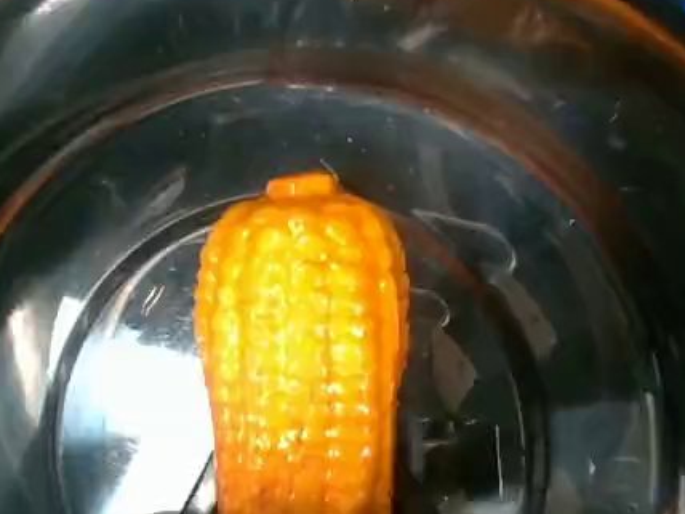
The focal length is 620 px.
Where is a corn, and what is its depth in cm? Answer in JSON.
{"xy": [301, 289], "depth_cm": 11.9}
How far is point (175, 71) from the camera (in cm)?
17.0
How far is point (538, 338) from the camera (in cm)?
17.6
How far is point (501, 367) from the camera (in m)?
0.176
